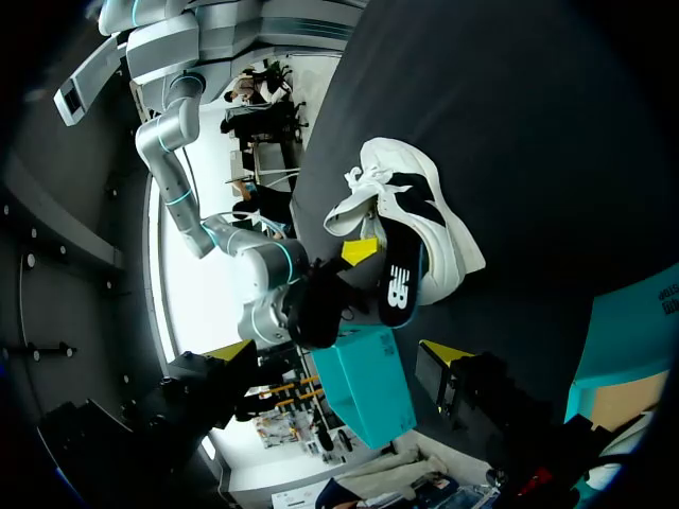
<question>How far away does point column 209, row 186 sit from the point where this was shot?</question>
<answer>Somewhere near 319.5 cm.</answer>
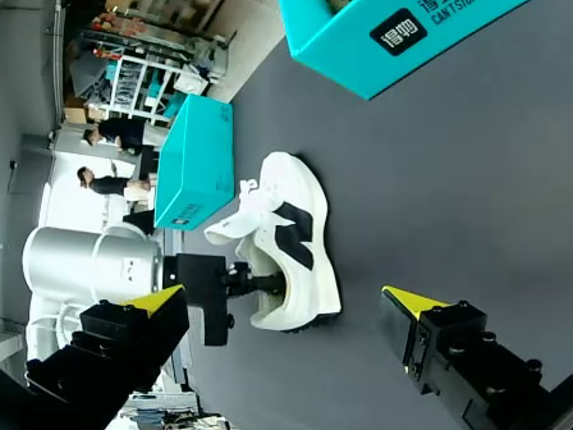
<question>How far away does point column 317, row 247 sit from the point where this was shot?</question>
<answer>Somewhere near 39.1 cm.</answer>
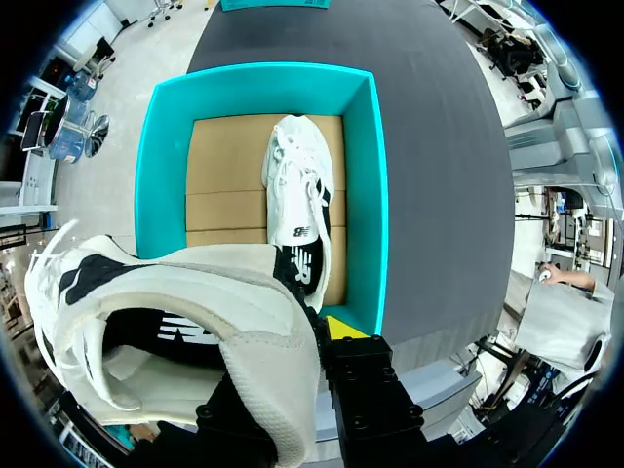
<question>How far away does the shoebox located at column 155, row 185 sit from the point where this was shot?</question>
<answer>Somewhere near 21.0 cm.</answer>
